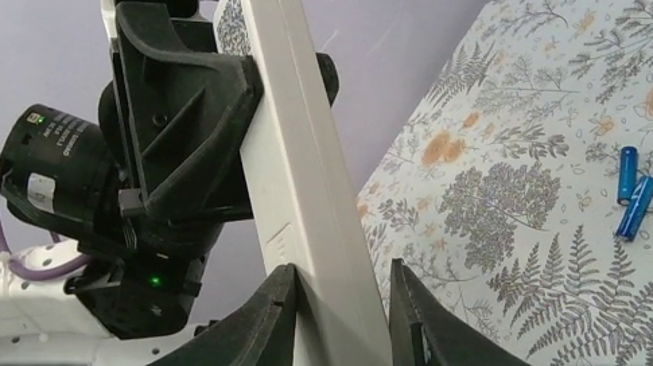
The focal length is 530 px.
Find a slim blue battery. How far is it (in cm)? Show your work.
Position in the image: (644, 190)
Endpoints: (623, 239), (650, 177)
Apparent size = √((650 − 623)² + (239 − 177)²) = 68 px
Real size ≈ 4.4 cm
Depth = focal length × real size / apparent size = 530 × 4.4 / 68 = 34.3 cm
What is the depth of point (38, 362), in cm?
42.8
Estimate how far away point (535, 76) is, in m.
0.514
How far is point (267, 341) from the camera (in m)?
0.092
